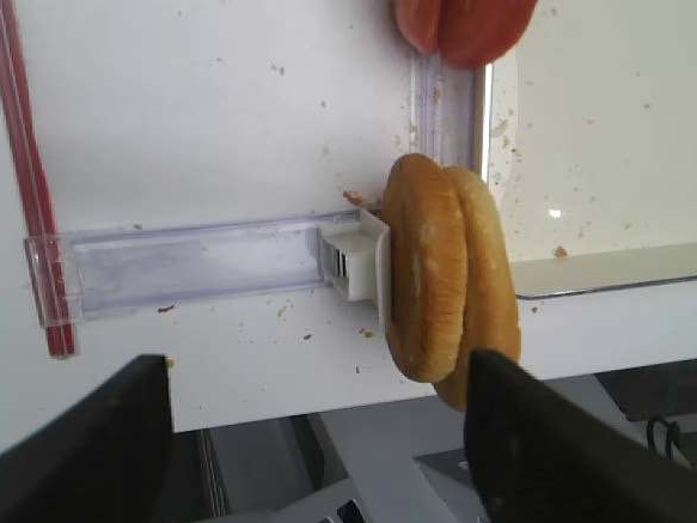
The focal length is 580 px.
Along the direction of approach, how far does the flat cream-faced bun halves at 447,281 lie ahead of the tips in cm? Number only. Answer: 6.7
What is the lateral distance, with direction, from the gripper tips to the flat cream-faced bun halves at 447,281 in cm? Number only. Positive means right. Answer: +4.2
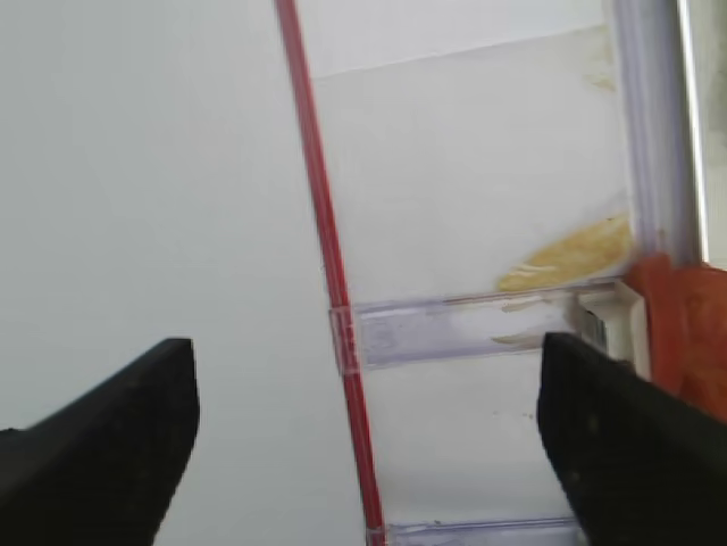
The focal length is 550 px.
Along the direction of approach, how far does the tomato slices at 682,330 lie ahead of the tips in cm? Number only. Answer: 11.0
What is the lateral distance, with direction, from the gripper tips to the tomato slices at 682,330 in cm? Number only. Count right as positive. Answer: +13.8
